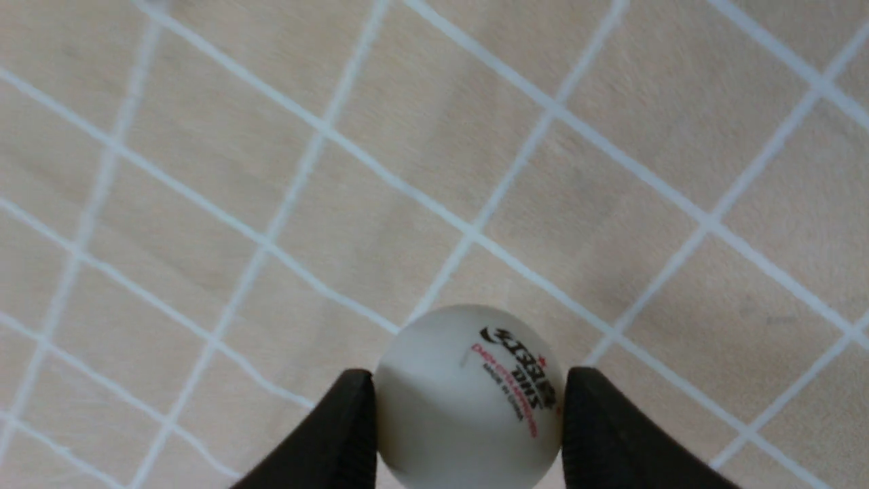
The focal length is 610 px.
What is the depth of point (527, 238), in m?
0.169
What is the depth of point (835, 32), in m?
0.142
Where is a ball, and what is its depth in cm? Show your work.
Position in the image: (469, 379)
Endpoints: (376, 396), (562, 396)
Span in the image = 562 - 376 = 186 px
Real span ≈ 3.4 cm
Depth = focal length · real span / span in the image = 610 · 3.4 / 186 = 11.2 cm
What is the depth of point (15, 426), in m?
0.220
